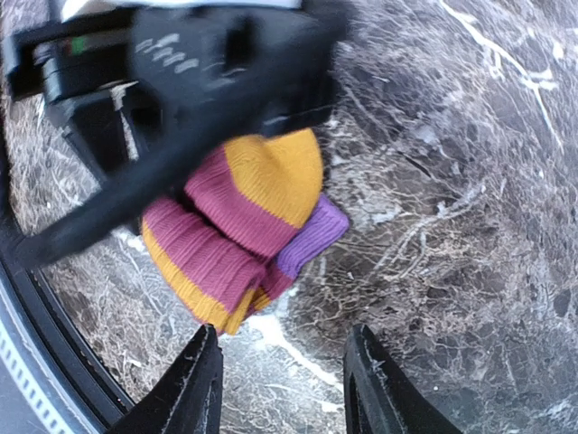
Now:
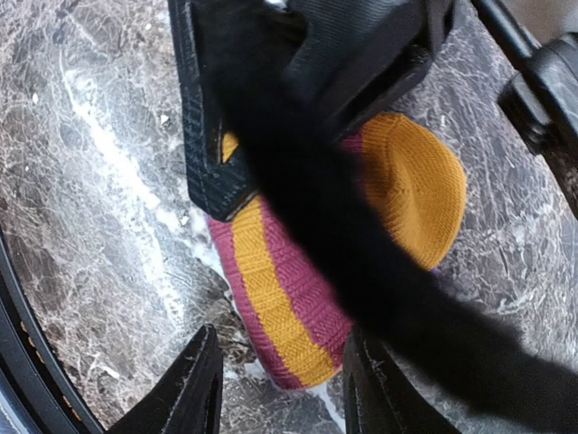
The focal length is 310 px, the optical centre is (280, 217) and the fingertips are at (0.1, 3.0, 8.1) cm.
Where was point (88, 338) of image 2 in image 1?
[116, 342]
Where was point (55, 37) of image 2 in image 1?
[46, 164]
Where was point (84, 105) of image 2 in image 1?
[74, 197]
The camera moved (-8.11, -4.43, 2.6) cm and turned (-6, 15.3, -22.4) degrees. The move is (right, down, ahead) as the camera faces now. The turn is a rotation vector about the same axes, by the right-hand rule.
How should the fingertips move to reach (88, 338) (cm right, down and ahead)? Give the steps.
Same point in image 1: (116, 342)
Lens distortion: too large to triangulate
Depth ≈ 11.4 cm
Right of the camera ≈ -8.7 cm
Down from the camera ≈ 5.4 cm
From the fingertips = (right, down, depth) − fingertips = (-8.7, 5.4, 11.4) − (0.1, 3.0, 8.1) = (-8.8, 2.4, 3.3) cm
Between the fingers? no
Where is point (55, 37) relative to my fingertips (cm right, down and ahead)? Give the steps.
Same point in image 1: (46, 164)
Lens distortion: too large to triangulate
Depth ≈ 10.7 cm
Right of the camera ≈ -11.1 cm
Down from the camera ≈ -8.9 cm
From the fingertips = (right, down, depth) − fingertips = (-11.1, -8.9, 10.7) − (0.1, 3.0, 8.1) = (-11.2, -11.9, 2.6) cm
Between the fingers? no
